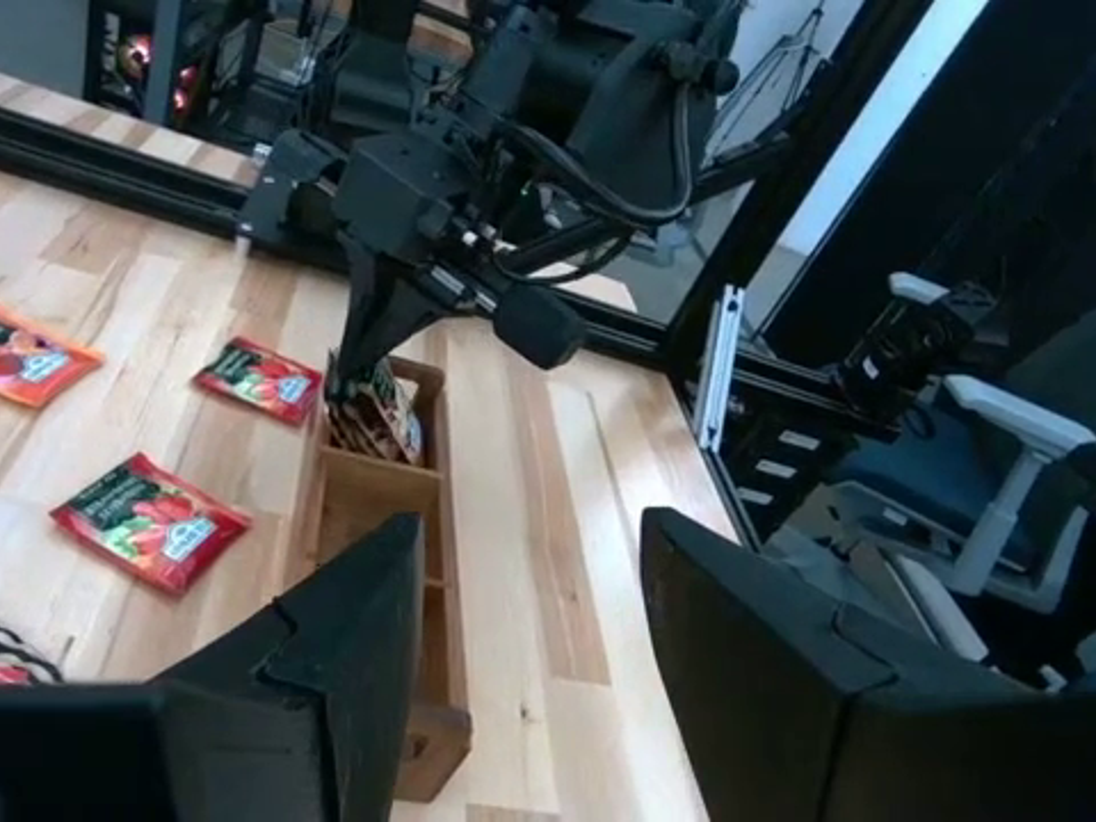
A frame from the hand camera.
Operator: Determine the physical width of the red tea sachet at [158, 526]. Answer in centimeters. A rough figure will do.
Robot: 7
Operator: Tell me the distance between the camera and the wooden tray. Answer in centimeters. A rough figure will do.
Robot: 41
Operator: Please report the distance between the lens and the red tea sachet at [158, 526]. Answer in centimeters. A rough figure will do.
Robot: 37
